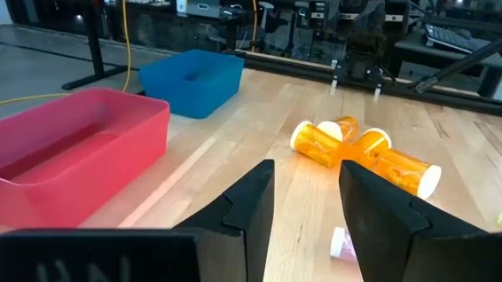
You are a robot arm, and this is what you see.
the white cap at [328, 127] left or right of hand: right
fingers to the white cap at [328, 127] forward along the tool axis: 0.30 m
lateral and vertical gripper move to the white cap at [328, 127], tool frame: right: 0.06 m, down: 0.09 m
